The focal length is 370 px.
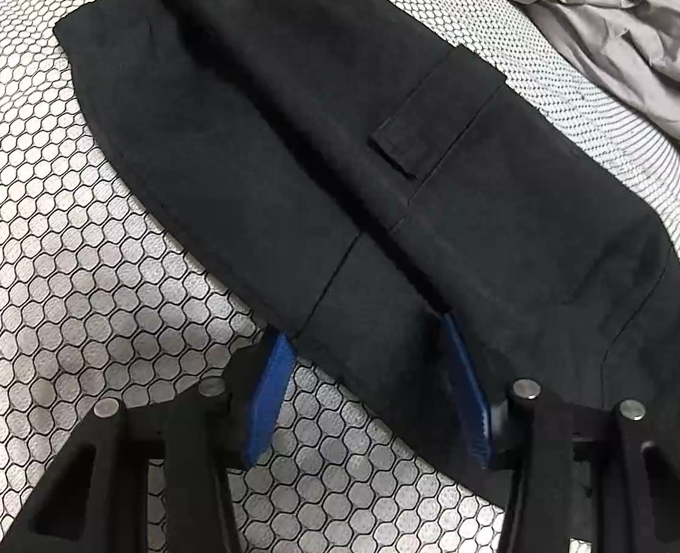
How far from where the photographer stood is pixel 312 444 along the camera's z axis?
12.6 centimetres

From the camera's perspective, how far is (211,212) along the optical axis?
0.135 metres

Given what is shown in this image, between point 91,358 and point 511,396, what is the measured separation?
13.2 centimetres

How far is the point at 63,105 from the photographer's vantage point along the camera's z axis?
0.130m

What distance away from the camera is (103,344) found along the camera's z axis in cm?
11.2

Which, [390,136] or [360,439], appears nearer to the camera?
[360,439]

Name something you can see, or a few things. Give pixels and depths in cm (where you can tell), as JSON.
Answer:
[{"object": "flap pocket", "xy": [434, 114], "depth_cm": 16.7}, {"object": "hexagon-patterned mattress", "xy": [7, 228]}]

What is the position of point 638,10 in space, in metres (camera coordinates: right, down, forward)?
(0.415, -0.356, 0.285)

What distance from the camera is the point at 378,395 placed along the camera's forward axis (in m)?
0.134

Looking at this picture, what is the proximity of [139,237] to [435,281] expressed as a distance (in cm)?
12.0

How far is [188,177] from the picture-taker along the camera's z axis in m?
0.136

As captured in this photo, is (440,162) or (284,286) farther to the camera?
(440,162)

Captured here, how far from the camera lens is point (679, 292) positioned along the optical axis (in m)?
0.164

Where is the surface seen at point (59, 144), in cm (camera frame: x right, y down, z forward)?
(-13.0, -5.3, 12.5)

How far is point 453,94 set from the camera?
169 mm

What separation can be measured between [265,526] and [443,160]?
0.174 meters

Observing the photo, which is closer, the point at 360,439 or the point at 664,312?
the point at 360,439

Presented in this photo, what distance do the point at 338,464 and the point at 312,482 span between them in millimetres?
12
